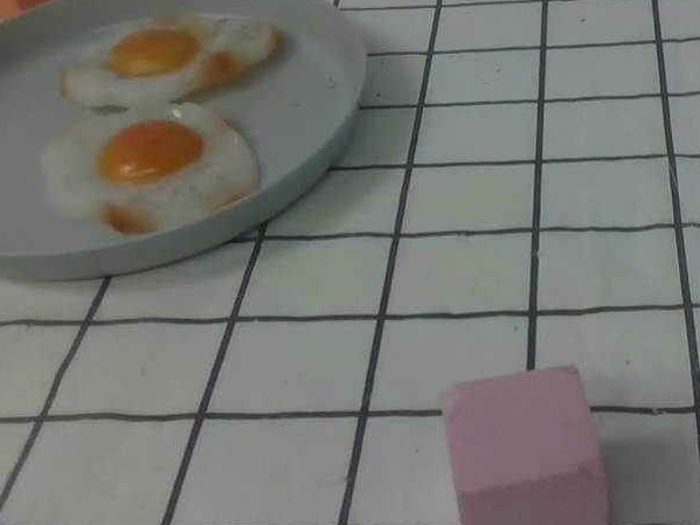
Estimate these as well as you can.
The distance from the camera to the point at (181, 62) exceeds that to the point at (282, 520) by 16.7cm.
The distance from the camera to the point at (44, 81) exceeds that to the point at (253, 214) by 10.6cm.
The distance from the camera to the point at (311, 13) exceeds that to the point at (464, 193) by 8.6cm.
The distance from the camera to the point at (267, 0) is 47.7cm.
distance from the point at (253, 214) to the point at (181, 62) is roughly 11.2cm
